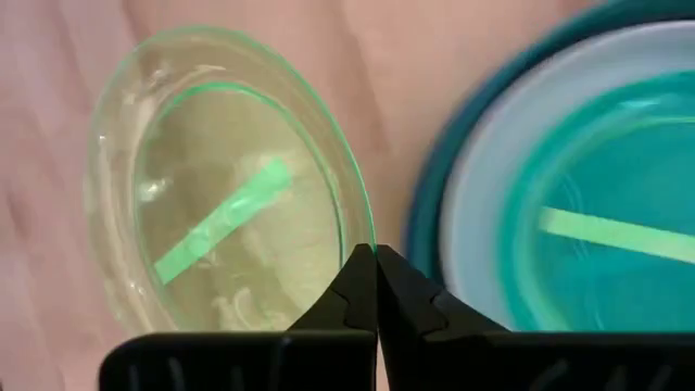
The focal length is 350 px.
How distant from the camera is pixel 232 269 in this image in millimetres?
224

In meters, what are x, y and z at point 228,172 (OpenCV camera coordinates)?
(-0.074, -0.016, 0.222)

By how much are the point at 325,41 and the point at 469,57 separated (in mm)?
85

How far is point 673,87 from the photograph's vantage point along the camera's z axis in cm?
15.5

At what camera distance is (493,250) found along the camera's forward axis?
0.174m

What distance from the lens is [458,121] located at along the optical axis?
197 millimetres

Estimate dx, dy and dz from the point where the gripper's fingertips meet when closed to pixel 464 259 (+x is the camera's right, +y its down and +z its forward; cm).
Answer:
(4.8, 1.2, 6.3)

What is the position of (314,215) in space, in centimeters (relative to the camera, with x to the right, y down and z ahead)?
(-1.9, 1.1, 21.4)

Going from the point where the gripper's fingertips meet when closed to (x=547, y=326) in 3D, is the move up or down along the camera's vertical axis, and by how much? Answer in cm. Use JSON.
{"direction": "down", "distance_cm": 4.7}

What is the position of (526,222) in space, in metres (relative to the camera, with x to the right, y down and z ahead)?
(0.091, 0.012, 0.176)

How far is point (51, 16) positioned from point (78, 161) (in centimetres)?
10.4

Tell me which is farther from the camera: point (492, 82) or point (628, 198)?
point (492, 82)

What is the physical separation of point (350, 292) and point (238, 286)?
17.0 cm

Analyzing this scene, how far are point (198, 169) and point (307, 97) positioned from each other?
0.281 ft

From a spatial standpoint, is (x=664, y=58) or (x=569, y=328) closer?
(x=664, y=58)

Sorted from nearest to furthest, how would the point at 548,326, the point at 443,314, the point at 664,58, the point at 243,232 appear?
the point at 443,314 < the point at 664,58 < the point at 548,326 < the point at 243,232

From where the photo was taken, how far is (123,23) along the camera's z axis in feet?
0.776

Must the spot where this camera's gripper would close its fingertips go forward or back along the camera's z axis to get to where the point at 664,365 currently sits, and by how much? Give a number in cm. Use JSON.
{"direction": "back", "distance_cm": 7.4}

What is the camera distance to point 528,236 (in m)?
0.177

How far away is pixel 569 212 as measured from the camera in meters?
0.174

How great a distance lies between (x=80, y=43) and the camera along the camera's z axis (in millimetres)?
243

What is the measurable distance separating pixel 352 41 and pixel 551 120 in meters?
0.117

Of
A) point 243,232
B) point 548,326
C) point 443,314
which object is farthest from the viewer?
point 243,232

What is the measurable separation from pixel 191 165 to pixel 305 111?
0.084 metres

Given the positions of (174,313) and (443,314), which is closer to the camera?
(443,314)

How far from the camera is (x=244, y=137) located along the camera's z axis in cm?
22.0

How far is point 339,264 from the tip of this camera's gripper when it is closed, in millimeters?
106
